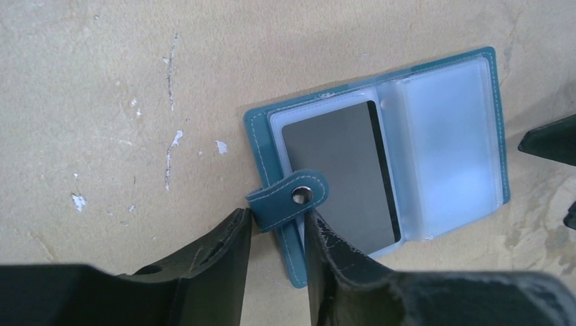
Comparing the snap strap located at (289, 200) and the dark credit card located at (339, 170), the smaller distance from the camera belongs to the snap strap.
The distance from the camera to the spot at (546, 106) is 20.0cm.
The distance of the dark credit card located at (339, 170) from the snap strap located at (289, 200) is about 4.6cm.
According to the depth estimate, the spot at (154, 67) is 13.5cm from the camera.
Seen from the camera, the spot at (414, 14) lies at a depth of 16.4cm.
